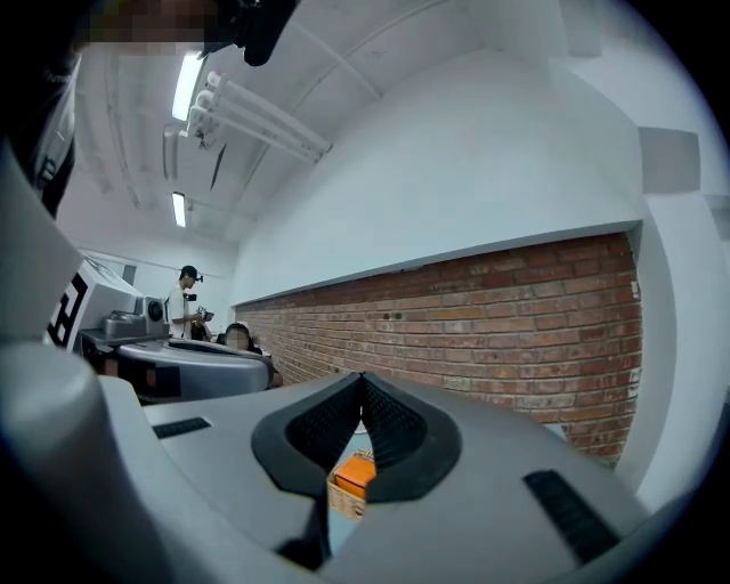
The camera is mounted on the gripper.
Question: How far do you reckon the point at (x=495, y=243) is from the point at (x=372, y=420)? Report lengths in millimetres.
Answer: The point at (x=495, y=243) and the point at (x=372, y=420) are 639 millimetres apart.

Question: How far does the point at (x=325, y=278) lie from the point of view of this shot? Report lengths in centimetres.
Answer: The range from the camera to the point at (x=325, y=278) is 104.6 centimetres.

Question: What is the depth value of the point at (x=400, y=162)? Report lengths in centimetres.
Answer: Seen from the camera, the point at (x=400, y=162) lies at a depth of 79.2 centimetres.

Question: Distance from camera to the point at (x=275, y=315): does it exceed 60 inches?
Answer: Yes.

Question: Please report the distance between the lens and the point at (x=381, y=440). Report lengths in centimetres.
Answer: In this image, the depth of the point at (x=381, y=440) is roughly 7.5 centimetres.

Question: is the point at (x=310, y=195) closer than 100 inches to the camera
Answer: Yes.

